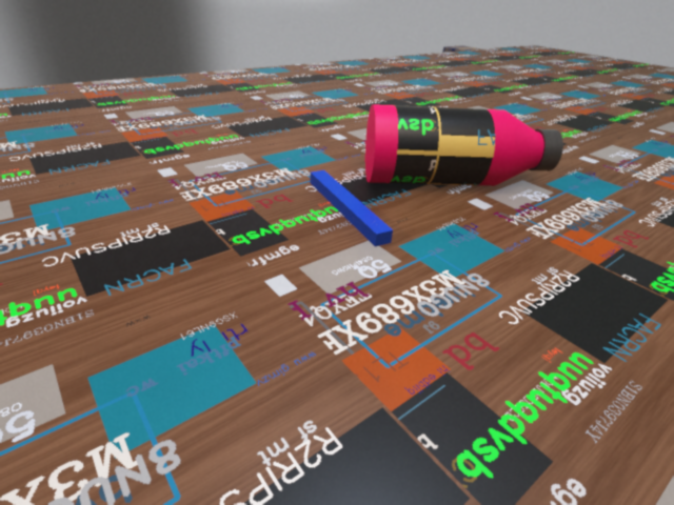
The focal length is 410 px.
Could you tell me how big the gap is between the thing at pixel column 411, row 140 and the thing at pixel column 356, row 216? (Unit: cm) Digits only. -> 2.3
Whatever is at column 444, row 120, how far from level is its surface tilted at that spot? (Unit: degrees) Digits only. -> 30
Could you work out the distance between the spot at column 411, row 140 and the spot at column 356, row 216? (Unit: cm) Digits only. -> 6.9
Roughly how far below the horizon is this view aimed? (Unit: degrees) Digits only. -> 34
